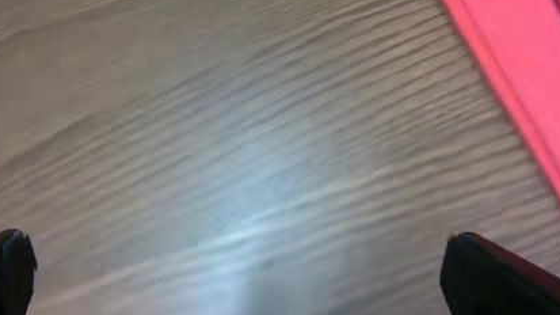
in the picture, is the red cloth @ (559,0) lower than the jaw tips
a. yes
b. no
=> b. no
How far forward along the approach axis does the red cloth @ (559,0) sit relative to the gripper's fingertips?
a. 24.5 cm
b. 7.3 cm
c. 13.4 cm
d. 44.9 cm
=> a. 24.5 cm
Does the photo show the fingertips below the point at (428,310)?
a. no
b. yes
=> a. no
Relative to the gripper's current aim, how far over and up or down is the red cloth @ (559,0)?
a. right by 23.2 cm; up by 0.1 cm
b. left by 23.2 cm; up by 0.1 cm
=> a. right by 23.2 cm; up by 0.1 cm
